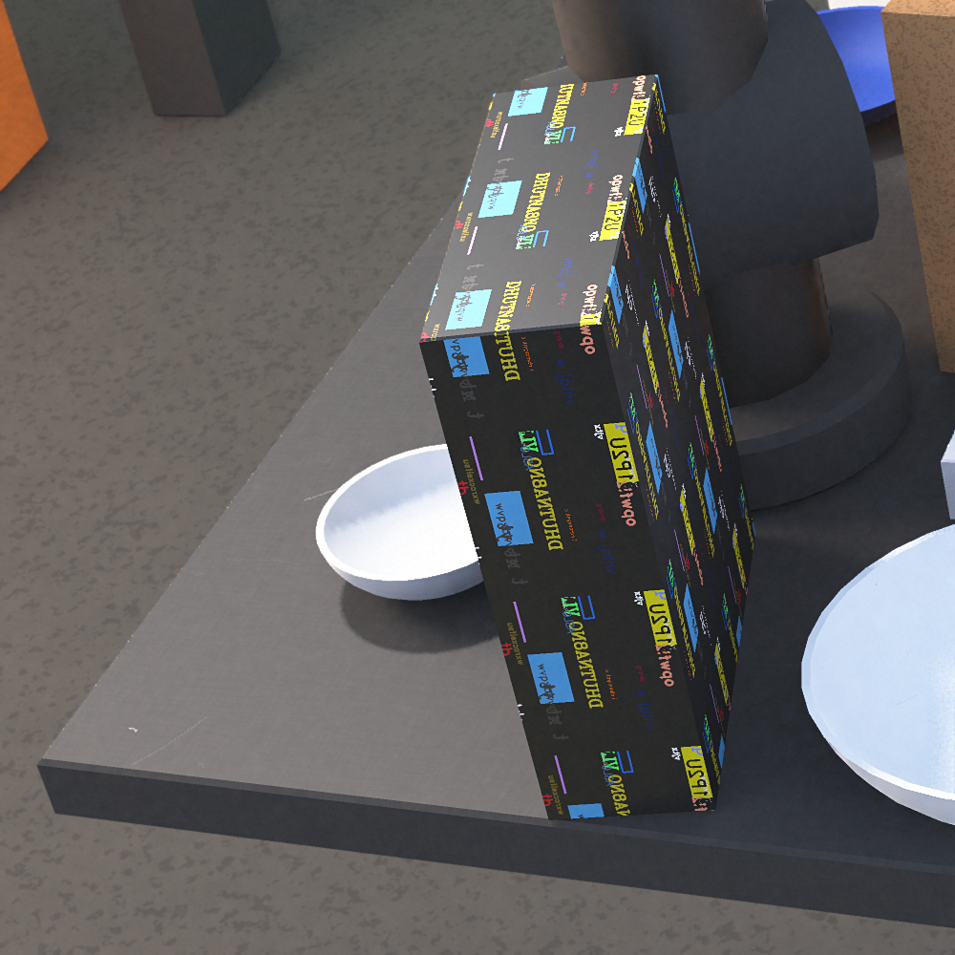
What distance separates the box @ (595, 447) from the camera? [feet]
3.6 feet.
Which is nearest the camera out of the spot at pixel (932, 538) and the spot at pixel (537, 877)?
The spot at pixel (932, 538).
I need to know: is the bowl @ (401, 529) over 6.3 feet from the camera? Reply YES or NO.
NO.
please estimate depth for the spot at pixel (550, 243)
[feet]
3.7 feet.
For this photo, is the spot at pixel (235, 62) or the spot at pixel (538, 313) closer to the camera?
The spot at pixel (538, 313).
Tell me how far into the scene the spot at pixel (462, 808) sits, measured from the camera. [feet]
4.0 feet.
